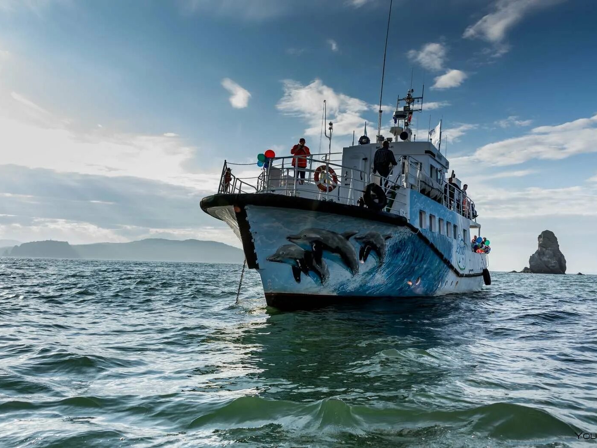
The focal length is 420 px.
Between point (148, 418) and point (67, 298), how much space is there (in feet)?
45.4

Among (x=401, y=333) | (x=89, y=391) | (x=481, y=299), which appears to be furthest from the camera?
(x=481, y=299)

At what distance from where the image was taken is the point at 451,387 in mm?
4828

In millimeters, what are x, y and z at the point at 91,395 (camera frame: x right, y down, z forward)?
(-2191, 1811, 4502)

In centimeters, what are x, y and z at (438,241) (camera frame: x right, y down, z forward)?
(482, 59, 1457)

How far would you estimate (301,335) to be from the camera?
7.99 m

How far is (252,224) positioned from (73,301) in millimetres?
8257

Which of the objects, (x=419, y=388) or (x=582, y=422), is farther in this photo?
(x=419, y=388)

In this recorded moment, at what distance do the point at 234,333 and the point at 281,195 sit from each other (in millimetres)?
3364

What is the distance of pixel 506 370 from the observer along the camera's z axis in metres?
5.78

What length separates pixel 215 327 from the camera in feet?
31.6

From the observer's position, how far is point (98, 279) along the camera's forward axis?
28.3m

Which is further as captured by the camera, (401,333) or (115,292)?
(115,292)

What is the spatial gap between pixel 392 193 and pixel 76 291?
46.6 ft

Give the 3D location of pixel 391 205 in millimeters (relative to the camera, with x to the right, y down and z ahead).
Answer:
(2704, -550, 12370)

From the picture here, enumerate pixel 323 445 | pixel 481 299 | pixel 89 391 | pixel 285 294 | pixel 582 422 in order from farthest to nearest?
pixel 481 299, pixel 285 294, pixel 89 391, pixel 582 422, pixel 323 445

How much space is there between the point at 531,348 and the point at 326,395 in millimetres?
4897

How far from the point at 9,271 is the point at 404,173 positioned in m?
40.4

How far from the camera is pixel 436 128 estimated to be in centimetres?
1950

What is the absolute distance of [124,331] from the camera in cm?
892

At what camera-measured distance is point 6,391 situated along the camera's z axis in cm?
460

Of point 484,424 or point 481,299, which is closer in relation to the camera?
point 484,424

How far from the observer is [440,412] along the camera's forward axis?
13.0 ft
